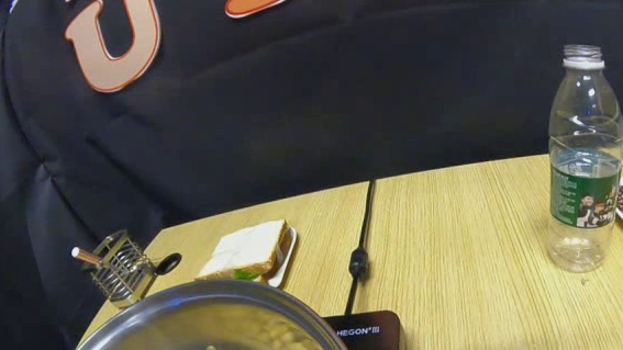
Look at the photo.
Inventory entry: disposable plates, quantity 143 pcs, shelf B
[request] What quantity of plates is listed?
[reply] 143 pcs
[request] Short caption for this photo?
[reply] Sandwich and bottle on a table
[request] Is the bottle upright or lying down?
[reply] The bottle is standing upright.
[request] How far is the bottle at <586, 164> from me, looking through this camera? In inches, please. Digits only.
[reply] 8.1
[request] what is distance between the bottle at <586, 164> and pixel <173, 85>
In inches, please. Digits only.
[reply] 25.3
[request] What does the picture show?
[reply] A wooden-topped table against a black printed backdrop holds a sandwich on a white plate, a clear plastic bottle with a green label, a wire rack-like item and a shiny metal pan or bowl.
